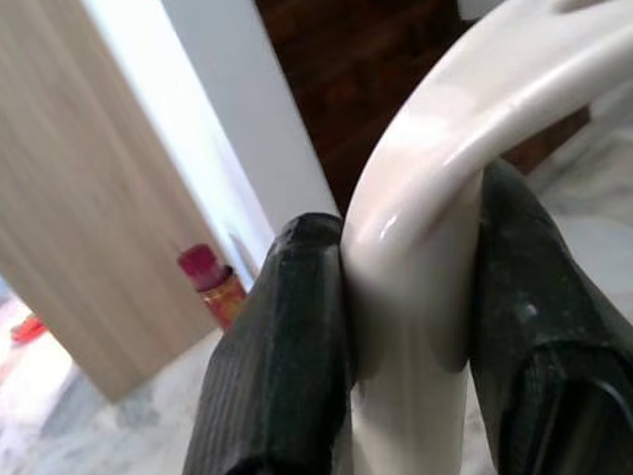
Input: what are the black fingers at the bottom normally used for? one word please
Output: gripping
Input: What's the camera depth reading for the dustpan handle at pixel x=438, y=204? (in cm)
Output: 6.2 cm
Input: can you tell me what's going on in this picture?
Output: two black gripper fingers are on either side of a shiny white curved piece, with a blurry red-topped container, pale panels and a marbled surface behind.
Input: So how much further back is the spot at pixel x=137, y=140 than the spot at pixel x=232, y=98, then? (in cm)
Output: 30.5 cm
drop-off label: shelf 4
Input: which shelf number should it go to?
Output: it should go to shelf 4.
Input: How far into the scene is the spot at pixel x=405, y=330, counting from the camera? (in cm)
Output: 7.4 cm
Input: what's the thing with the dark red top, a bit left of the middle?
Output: a small bottle or tube
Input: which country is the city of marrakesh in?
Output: morocco
